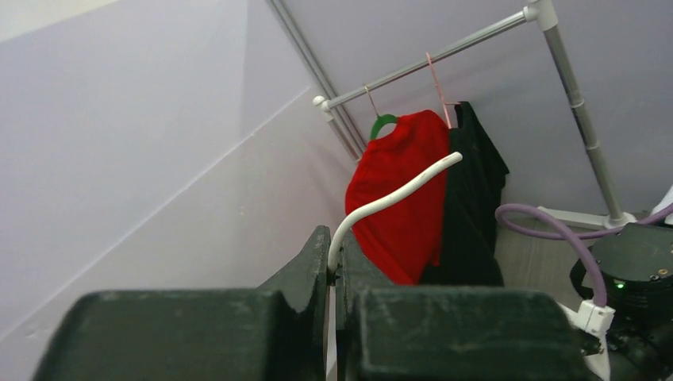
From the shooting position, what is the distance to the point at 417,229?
84.9 centimetres

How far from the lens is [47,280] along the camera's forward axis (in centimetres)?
53.7

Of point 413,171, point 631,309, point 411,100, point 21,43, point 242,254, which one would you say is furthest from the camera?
point 411,100

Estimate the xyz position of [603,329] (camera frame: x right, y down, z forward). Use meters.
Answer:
(0.190, 0.098, 0.241)

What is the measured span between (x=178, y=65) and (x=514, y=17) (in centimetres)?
64.4

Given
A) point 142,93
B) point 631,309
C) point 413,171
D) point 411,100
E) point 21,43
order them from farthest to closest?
point 411,100 → point 413,171 → point 142,93 → point 21,43 → point 631,309

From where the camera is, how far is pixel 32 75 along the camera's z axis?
0.547 meters

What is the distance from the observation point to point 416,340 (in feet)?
0.104

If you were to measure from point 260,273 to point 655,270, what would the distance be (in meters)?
0.705

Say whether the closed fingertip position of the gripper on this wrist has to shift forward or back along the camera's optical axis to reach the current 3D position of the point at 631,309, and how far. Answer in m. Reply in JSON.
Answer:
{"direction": "forward", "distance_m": 0.113}

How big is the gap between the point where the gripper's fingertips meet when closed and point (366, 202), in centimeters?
59.0

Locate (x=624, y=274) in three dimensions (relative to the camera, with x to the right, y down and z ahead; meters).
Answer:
(0.217, 0.061, 0.255)

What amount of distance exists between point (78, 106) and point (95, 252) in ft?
0.830

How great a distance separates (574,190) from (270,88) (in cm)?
81.3

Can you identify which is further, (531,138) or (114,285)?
(531,138)

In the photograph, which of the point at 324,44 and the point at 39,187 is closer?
the point at 39,187

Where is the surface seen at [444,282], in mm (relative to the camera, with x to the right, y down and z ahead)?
(262, 218, 827)

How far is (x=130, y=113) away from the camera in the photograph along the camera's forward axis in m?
0.646

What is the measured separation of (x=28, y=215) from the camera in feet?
1.741

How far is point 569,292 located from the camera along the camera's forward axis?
71.3cm

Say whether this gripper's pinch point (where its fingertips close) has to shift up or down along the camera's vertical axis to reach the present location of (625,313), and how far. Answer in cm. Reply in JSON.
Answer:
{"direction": "down", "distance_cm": 7.7}

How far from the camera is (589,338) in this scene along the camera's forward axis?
23.7cm

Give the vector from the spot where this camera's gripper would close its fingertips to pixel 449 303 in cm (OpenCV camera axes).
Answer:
(1.4, -0.7, -11.5)

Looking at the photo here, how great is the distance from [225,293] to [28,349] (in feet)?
2.278

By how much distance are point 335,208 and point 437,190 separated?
29.5 cm

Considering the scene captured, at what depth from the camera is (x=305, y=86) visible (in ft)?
3.203

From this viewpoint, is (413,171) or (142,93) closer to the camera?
(142,93)
